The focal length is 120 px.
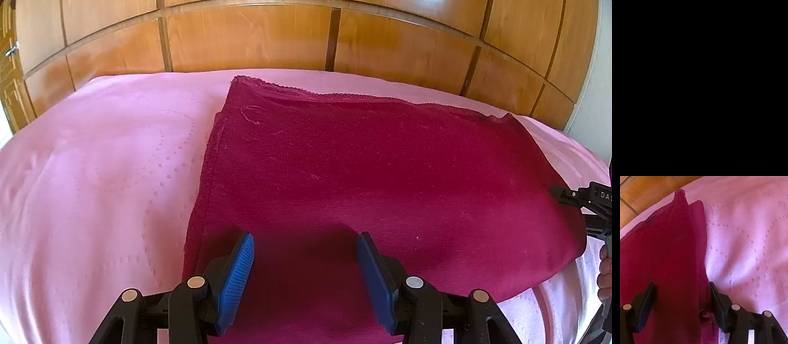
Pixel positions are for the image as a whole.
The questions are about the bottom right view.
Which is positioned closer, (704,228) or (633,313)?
(633,313)

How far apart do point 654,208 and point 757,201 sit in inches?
13.12

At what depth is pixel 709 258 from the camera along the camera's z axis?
135 mm

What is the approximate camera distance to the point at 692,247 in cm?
12.0

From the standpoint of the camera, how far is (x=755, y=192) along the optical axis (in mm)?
156

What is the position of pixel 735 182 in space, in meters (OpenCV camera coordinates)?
(0.077, -0.160, 0.200)

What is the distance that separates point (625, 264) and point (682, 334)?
0.15 m

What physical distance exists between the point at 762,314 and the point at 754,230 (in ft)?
0.31

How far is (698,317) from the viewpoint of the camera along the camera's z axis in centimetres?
9.0

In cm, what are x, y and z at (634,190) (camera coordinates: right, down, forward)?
(-27.6, -29.7, 35.4)

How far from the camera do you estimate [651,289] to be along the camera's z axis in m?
0.10

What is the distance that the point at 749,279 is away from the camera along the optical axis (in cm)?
10.7

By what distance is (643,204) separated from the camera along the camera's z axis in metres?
0.42

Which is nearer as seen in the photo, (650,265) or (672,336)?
(672,336)

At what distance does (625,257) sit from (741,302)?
7.48 inches

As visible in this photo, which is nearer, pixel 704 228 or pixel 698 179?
pixel 704 228

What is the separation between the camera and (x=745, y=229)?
134 millimetres
